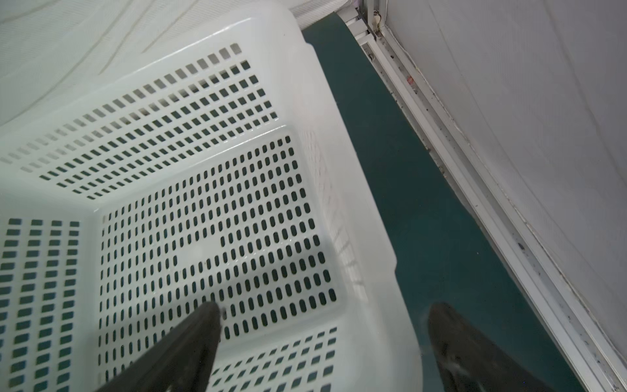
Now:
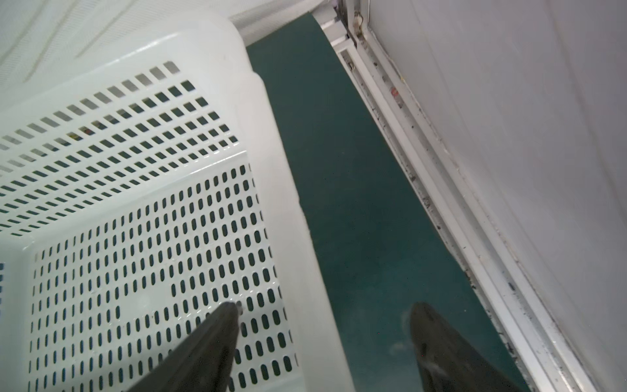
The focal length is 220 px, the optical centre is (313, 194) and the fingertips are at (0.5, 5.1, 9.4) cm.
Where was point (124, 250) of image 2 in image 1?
[179, 210]
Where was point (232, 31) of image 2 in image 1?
[290, 16]
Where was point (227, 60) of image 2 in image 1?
[286, 39]
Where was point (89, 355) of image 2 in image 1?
[152, 296]
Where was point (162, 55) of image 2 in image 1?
[231, 38]
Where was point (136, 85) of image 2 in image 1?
[207, 63]
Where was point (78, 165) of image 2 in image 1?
[144, 137]
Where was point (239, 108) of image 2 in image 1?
[292, 79]
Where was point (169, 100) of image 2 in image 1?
[229, 77]
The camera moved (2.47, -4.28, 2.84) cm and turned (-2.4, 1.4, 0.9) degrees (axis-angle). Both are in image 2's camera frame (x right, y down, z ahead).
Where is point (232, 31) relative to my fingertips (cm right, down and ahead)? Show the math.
Same point in image 1: (290, 16)
Lens distortion: small
Without the rotation = (290, 16) rotated by (2.4, -1.4, -0.9) degrees = (281, 0)
Disparity in x = 281 - 232 = 49 px
Pixels from centre = 281 - 313 = -32 px
Depth = (focal length * move right - pixels from centre * move ahead) / disparity = (220 * 2.47 - (-32) * 2.84) / 49 = (543.4 - (-90.88)) / 49 = 634.28 / 49 = 12.9 cm
Right of the camera: about -4.8 cm
Down from the camera: about -8.9 cm
Offset = (right, down, depth) - fingertips = (-4.8, -8.9, 12.9) - (0.5, 5.1, 9.4) = (-5.3, -14.0, 3.5) cm
Would closing now pinch that exact spot? no
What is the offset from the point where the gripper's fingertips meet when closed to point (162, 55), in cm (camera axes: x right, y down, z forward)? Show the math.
Same point in image 1: (231, 38)
Lens distortion: small
Without the rotation = (231, 38) rotated by (2.4, -1.4, -0.9) degrees = (219, 23)
Disparity in x = 219 - 162 = 57 px
Pixels from centre = 219 - 313 = -94 px
Depth = (focal length * move right - pixels from centre * move ahead) / disparity = (220 * 2.47 - (-94) * 2.84) / 57 = (543.4 - (-266.96)) / 57 = 810.36 / 57 = 14.2 cm
Right of the camera: about -9.8 cm
Down from the camera: about -8.4 cm
Offset = (right, down, depth) - fingertips = (-9.8, -8.4, 14.2) - (0.5, 5.1, 9.4) = (-10.3, -13.5, 4.8) cm
Would closing now pinch that exact spot? no
